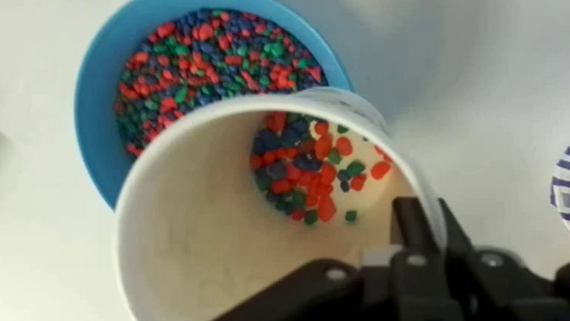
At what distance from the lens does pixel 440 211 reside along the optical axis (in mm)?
151

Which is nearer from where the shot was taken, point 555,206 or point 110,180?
point 555,206

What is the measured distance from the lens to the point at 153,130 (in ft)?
1.226

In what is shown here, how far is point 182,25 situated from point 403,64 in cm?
14.0

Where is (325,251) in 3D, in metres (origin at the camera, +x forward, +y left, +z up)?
(0.235, -0.017, -0.038)

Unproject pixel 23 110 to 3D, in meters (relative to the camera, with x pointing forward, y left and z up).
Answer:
(0.438, 0.195, 0.037)

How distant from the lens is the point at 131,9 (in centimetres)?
32.7

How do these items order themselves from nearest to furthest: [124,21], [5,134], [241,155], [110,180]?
[241,155], [124,21], [110,180], [5,134]

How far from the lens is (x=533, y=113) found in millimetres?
355

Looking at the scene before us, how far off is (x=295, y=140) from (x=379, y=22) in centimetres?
15.7

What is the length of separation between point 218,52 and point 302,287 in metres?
0.257

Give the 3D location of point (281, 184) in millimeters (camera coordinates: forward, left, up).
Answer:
(243, 2, -10)

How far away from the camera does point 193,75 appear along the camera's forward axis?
35.6 cm

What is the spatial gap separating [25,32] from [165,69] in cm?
13.0

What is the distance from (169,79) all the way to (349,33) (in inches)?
4.62

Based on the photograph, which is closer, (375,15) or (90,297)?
(375,15)

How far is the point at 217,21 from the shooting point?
346 mm

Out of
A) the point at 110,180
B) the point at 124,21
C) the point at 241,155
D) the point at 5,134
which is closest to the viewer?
the point at 241,155

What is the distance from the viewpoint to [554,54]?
34.1 cm

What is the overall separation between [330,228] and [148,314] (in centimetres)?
9.6

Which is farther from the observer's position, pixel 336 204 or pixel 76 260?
pixel 76 260

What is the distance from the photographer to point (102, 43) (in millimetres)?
338

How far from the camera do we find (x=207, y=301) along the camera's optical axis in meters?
0.194
